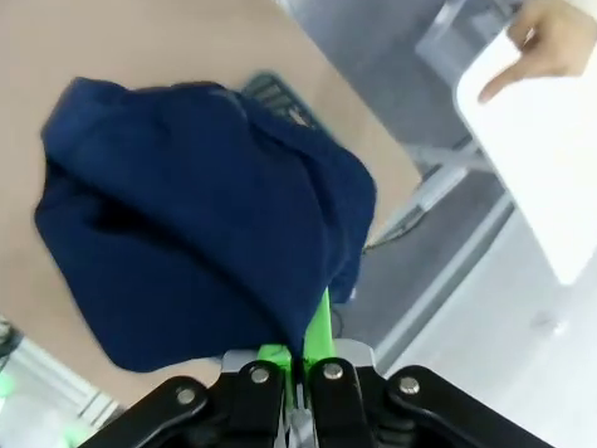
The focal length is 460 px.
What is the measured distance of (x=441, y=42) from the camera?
159.3cm

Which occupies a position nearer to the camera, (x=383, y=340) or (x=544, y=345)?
(x=544, y=345)

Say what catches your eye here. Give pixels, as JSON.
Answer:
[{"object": "navy cloth", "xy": [200, 238]}]

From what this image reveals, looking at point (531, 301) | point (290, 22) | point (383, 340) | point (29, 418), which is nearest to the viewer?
point (290, 22)

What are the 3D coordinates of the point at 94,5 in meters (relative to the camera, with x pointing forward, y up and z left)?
(0.519, 0.287, 0.272)

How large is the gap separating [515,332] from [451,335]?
0.29 metres

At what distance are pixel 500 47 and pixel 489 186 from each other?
1.29m

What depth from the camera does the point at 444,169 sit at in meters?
1.83

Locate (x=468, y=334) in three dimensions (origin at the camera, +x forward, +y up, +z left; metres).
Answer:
(1.693, -0.436, -0.667)

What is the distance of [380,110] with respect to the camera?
1695mm

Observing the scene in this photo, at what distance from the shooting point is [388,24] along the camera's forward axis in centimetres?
163.6

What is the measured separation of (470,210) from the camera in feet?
6.33

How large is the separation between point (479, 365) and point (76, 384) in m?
1.36

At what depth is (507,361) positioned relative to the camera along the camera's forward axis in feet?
4.84

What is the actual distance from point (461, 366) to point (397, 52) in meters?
1.23

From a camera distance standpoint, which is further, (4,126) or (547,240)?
(547,240)

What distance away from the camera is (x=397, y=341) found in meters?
1.87

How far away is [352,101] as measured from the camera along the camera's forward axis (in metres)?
0.68
